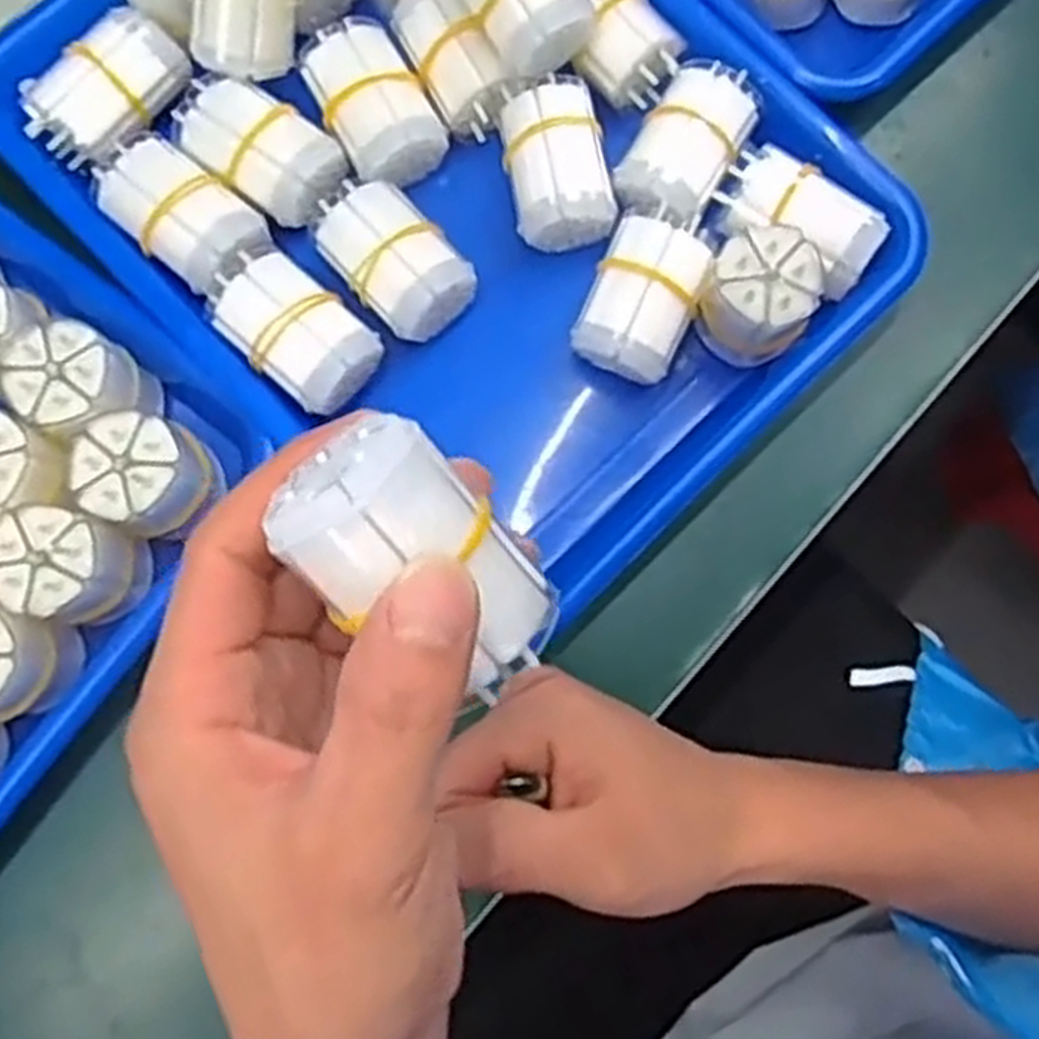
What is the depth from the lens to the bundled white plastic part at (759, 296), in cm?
41.8
